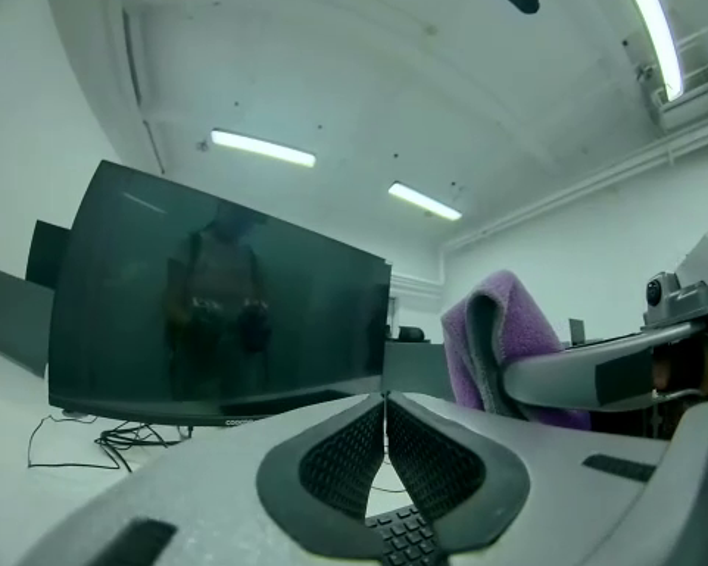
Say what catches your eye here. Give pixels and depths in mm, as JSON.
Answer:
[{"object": "purple cloth", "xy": [510, 347], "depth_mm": 104}]

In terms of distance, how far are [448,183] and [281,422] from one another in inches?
146.05

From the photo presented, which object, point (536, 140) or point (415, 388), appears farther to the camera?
point (536, 140)

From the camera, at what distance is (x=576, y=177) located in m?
1.94

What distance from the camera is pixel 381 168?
303.3 cm

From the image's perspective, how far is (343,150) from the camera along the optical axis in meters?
2.81

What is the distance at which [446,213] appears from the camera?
2.96 m

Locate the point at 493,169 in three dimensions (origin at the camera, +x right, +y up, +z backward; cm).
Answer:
(196.1, 164.4, -262.6)

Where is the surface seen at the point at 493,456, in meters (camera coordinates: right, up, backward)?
(0.038, -0.049, -0.046)

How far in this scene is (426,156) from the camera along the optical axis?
271.1 centimetres

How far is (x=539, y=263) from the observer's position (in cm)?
247.9

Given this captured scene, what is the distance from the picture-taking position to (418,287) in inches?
157.63

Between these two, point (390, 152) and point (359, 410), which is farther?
point (390, 152)

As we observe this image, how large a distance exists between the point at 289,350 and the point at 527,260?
3461mm

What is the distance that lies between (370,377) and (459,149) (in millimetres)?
3104

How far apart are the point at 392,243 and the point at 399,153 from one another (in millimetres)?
1610

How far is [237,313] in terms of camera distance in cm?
34.3
